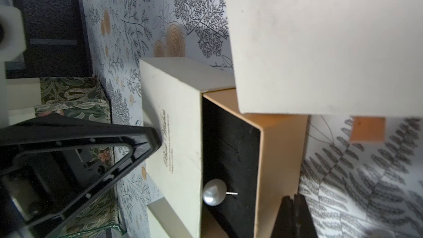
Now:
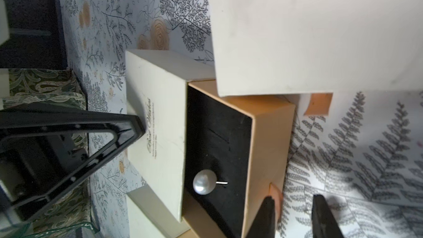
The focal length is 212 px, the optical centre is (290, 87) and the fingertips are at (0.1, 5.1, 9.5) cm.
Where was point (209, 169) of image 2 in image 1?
[219, 178]
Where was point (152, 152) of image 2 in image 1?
[169, 166]
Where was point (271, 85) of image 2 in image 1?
[309, 103]
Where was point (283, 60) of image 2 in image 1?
[323, 71]
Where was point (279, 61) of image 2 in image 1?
[317, 73]
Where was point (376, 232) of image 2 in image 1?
out of view
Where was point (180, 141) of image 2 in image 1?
[196, 157]
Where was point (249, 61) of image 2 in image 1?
[276, 72]
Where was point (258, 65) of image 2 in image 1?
[288, 77]
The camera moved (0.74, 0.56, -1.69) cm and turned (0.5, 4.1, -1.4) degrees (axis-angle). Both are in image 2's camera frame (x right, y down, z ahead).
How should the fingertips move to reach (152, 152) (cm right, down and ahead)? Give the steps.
Same point in image 1: (169, 166)
Lens distortion: small
Without the rotation = (169, 166) rotated by (-0.5, -4.1, 1.4) degrees = (145, 168)
Shift in y = 168 - 152 = 16 px
Pixels from centre = 168 - 87 = 81 px
Depth = (focal length * move down - pixels from centre * move ahead) / shift = (212 * 0.56 - 81 * (-1.69)) / 16 = (118.72 - (-136.89)) / 16 = 255.61 / 16 = 16.0 cm
Right of the camera: about -10.5 cm
Down from the camera: about 4.6 cm
From the fingertips = (right, down, depth) - fingertips = (-10.5, 4.6, 16.0) - (0.1, 5.1, 9.5) = (-10.6, -0.5, 6.5) cm
Between the fingers? no
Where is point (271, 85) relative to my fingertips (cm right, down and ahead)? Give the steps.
Same point in image 1: (309, 103)
Lens distortion: small
Without the rotation = (309, 103) rotated by (-0.5, -4.1, 1.4) degrees = (293, 105)
Shift in x = 293 - 271 = 22 px
Pixels from centre = 293 - 290 = 3 px
Depth = (focal length * move right - pixels from centre * move ahead) / shift = (212 * 0.74 - 3 * (-1.69)) / 22 = (156.88 - (-5.07)) / 22 = 161.95 / 22 = 7.4 cm
Right of the camera = (x - centre x) * depth / focal length = (271 - 290) * 7.4 / 212 = -0.7 cm
Down from the camera = (y - centre y) * depth / focal length = (85 - 87) * 7.4 / 212 = -0.1 cm
From the fingertips = (right, down, depth) - fingertips = (-0.7, -0.1, 7.4) - (0.1, 5.1, 9.5) = (-0.8, -5.2, -2.1) cm
Between the fingers? no
